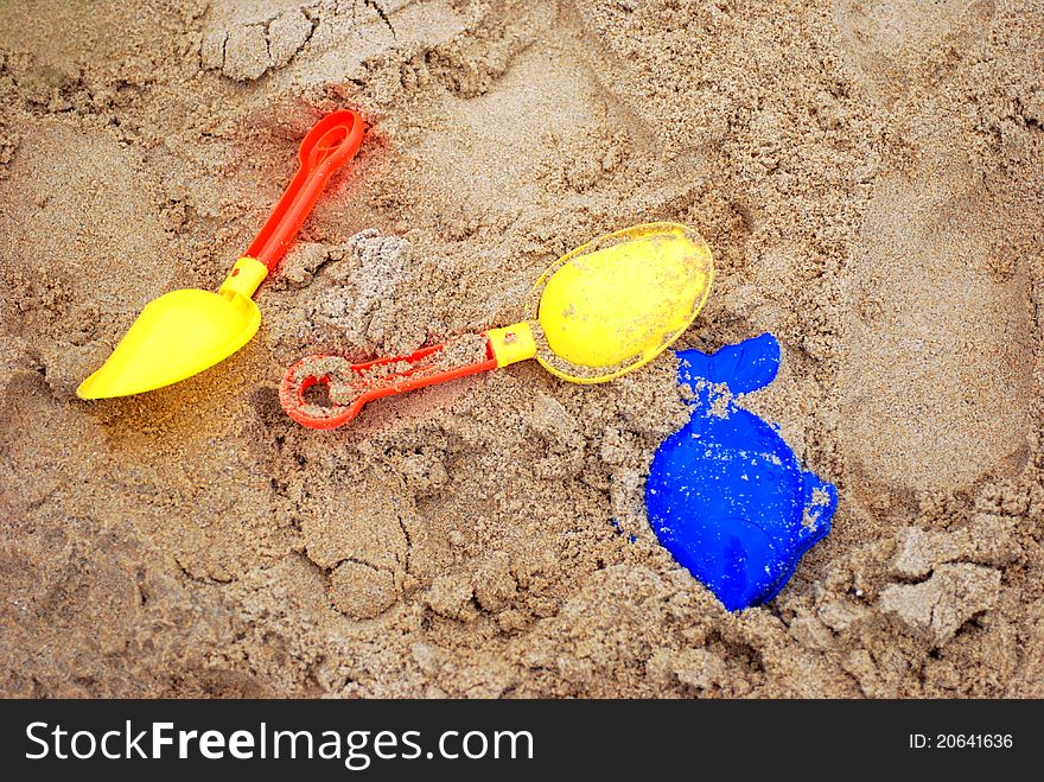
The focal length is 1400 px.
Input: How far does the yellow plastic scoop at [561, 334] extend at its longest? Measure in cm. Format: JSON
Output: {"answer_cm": 20.2}
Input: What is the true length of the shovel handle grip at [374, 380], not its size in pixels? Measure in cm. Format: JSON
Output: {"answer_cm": 9.7}
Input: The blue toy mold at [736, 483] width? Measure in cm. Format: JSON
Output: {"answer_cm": 8.1}
